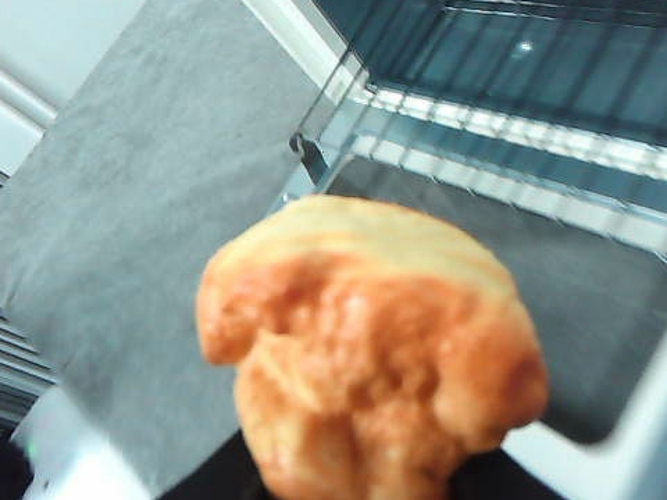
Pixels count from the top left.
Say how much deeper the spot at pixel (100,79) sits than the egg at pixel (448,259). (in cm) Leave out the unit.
Not in frame

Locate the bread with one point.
(373,368)

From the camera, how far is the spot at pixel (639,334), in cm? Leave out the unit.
29.4

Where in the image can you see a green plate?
No green plate in view

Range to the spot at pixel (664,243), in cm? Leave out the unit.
28.7

